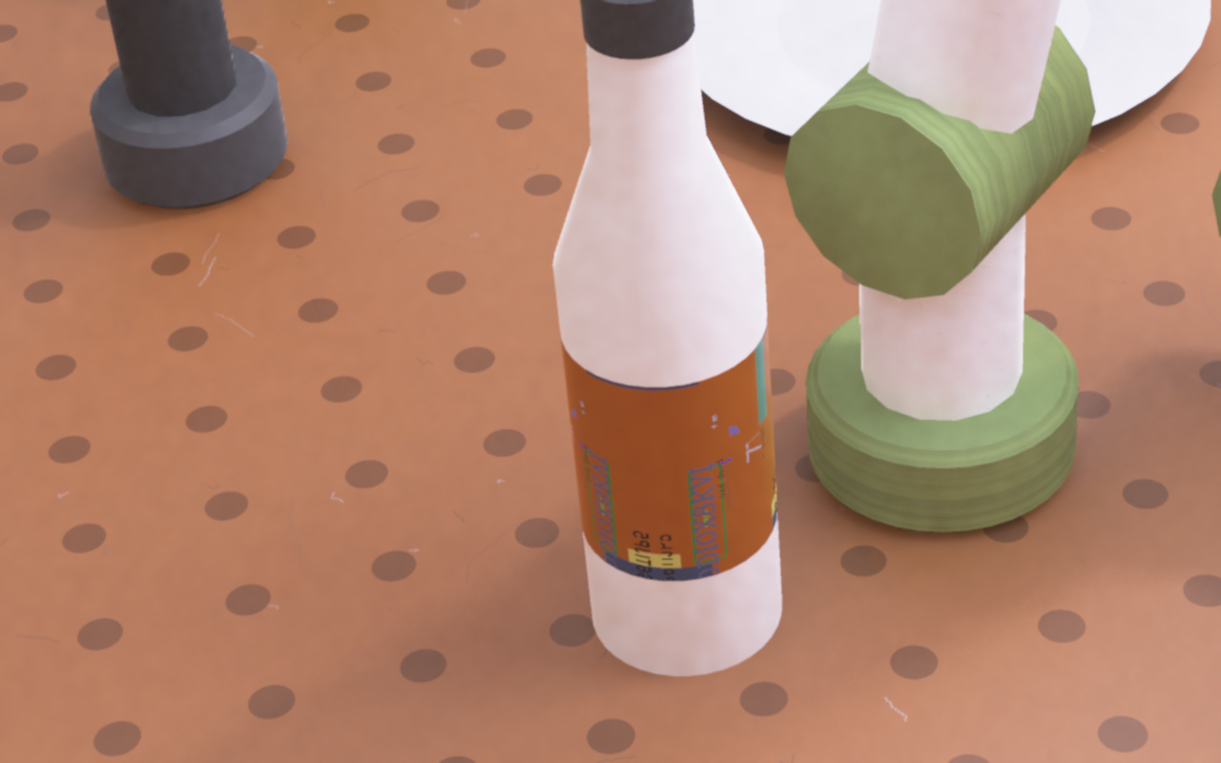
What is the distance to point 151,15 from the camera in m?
1.023

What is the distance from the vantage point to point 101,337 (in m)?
1.005

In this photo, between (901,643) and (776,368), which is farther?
(776,368)

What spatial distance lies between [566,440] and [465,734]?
0.138 m

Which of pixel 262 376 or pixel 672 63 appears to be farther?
pixel 262 376

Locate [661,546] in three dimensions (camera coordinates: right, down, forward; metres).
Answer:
(0.015, 0.049, 0.815)

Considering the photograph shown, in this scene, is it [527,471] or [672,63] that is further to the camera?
[527,471]

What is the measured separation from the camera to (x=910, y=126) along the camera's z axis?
796 mm

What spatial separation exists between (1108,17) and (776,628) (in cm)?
36.3

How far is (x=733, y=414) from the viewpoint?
2.594 ft

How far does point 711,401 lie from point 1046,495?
15.9cm

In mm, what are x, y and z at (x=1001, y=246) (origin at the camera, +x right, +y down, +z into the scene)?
(119, -41, 843)

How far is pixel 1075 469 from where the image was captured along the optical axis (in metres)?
0.908

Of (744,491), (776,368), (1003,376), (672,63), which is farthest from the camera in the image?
(776,368)

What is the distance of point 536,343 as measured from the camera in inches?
38.67

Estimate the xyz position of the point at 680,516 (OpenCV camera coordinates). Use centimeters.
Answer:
(2.0, 3.9, 80.7)

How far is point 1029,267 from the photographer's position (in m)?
0.995

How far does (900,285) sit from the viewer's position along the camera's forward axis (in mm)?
835

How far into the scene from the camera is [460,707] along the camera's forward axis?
846 mm

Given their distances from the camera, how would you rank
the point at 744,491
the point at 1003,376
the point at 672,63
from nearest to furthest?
the point at 672,63 → the point at 744,491 → the point at 1003,376

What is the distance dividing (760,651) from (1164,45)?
0.353 metres

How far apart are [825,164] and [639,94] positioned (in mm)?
108

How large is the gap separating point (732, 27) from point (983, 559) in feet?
1.044
